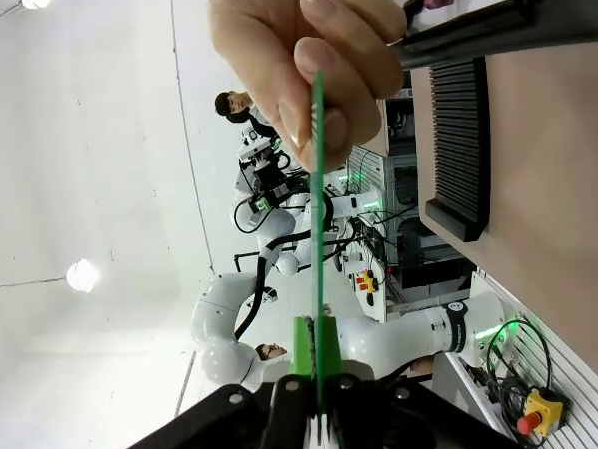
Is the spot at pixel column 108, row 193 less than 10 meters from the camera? Yes
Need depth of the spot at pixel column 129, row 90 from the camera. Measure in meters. Approx. 4.40 meters
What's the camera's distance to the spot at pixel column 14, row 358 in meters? Approx. 3.58 meters
